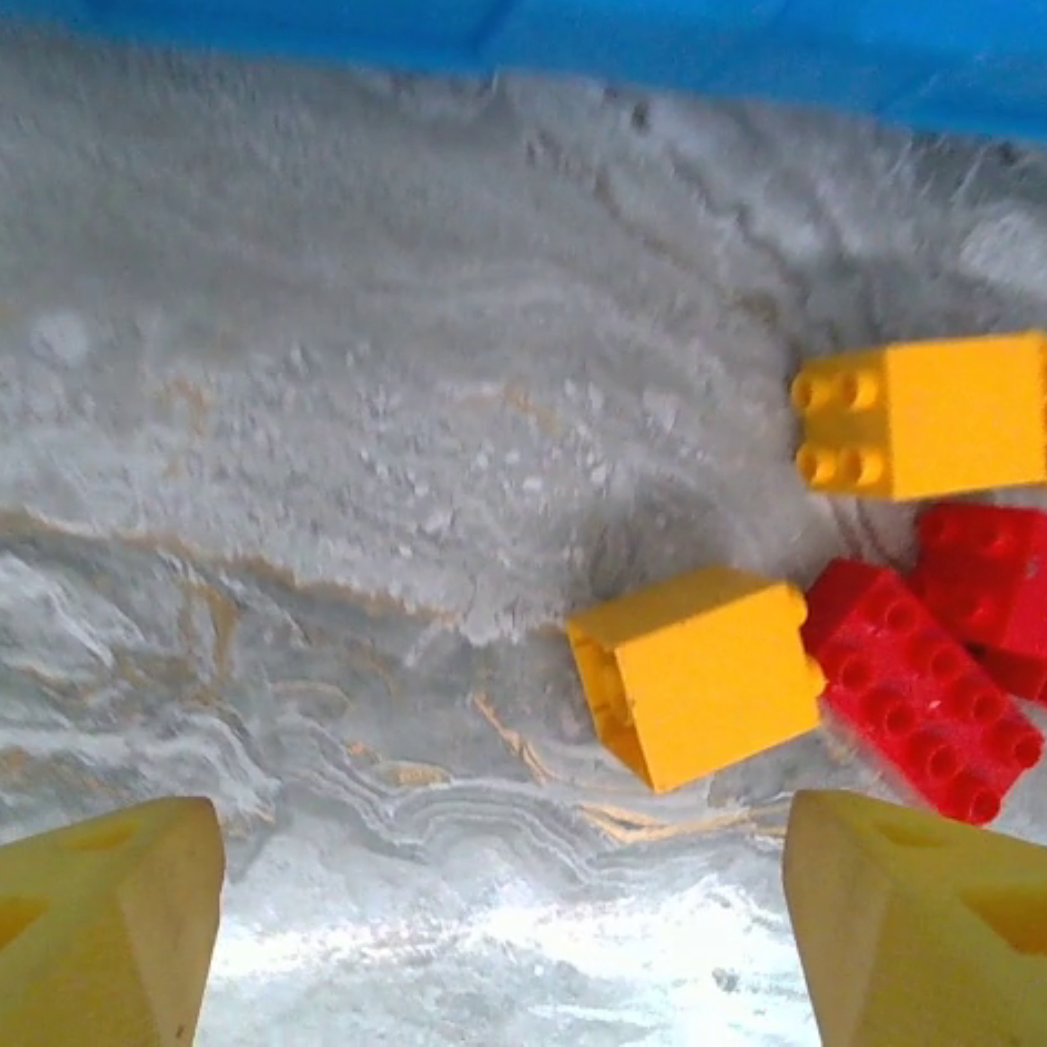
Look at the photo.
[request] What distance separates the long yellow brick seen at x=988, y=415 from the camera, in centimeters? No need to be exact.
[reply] 18 cm.
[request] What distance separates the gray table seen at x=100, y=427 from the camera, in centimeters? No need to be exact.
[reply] 17 cm.
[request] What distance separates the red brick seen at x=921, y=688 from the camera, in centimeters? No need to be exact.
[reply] 20 cm.
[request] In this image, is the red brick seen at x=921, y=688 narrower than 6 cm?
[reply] yes
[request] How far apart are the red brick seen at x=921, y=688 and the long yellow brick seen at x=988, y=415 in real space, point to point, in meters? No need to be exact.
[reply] Estimated: 0.06 m.
